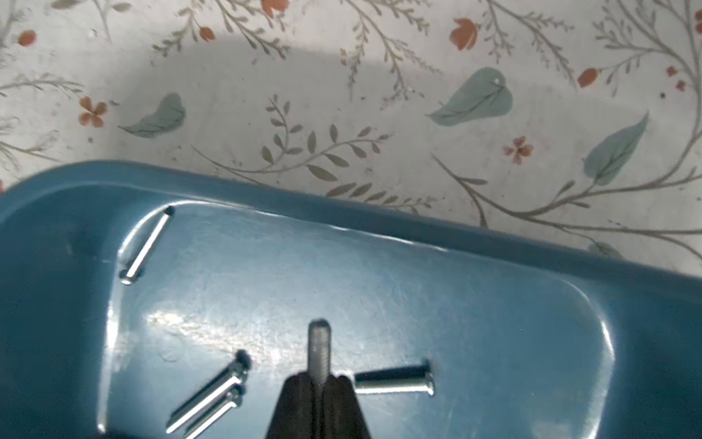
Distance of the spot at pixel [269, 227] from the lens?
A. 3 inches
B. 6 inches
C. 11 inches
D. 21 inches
B
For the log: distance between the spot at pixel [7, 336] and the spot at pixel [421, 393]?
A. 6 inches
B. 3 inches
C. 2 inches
A
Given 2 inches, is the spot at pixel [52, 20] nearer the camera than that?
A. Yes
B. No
B
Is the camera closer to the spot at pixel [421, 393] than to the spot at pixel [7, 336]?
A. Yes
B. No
B
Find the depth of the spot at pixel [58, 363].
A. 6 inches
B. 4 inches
A
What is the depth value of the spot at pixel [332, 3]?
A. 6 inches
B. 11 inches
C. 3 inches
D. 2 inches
A
